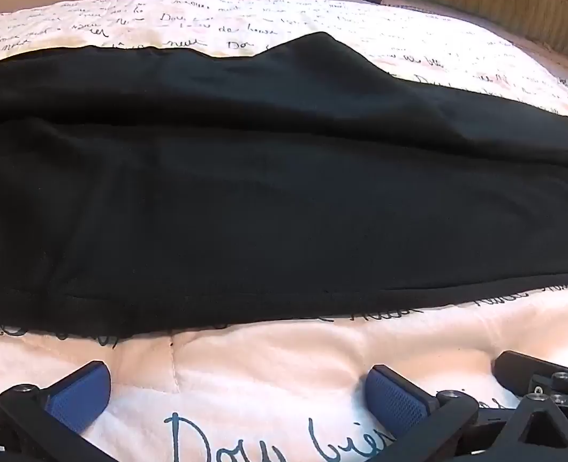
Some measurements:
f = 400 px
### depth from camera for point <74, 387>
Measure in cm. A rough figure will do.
11 centimeters

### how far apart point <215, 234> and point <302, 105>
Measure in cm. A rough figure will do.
15 centimeters

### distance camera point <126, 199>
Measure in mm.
201 millimeters

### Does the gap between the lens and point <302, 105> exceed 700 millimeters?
no

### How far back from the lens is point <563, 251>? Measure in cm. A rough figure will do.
22 centimeters

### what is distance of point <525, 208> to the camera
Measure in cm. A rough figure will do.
24 centimeters

